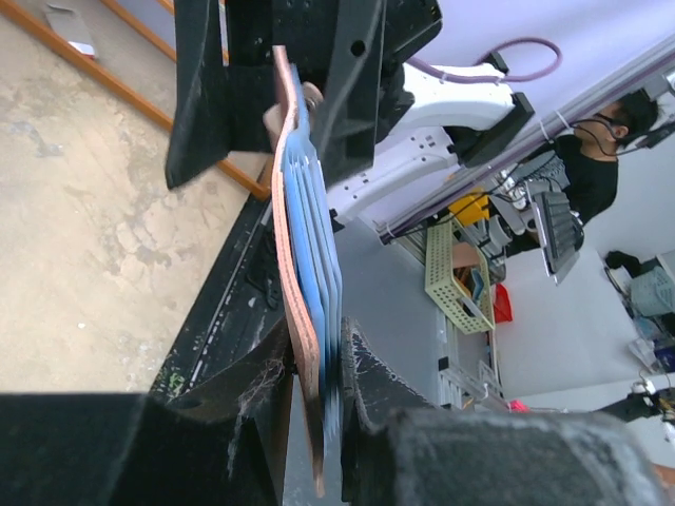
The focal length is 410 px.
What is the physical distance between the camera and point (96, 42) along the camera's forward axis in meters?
0.628

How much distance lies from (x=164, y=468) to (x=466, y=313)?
106.5 centimetres

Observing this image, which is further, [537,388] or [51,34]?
[537,388]

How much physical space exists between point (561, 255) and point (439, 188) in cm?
29.1

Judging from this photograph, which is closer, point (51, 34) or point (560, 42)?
point (51, 34)

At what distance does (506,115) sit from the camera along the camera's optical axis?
49.3 cm

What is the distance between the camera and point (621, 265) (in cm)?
306.1

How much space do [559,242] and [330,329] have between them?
2.520 ft

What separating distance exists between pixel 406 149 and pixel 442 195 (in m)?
0.362

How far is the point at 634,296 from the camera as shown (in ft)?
9.303

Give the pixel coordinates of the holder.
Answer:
[299,210]

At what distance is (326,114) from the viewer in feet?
0.609

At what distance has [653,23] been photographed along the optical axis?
0.657 m

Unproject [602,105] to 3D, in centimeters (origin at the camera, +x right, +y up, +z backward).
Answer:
(46.5, 27.0, -72.6)

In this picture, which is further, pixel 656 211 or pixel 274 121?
pixel 656 211

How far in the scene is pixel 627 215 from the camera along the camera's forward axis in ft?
9.651

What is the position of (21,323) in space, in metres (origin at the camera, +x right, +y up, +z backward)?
(-0.317, -0.066, -0.400)

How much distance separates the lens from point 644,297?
2.781m
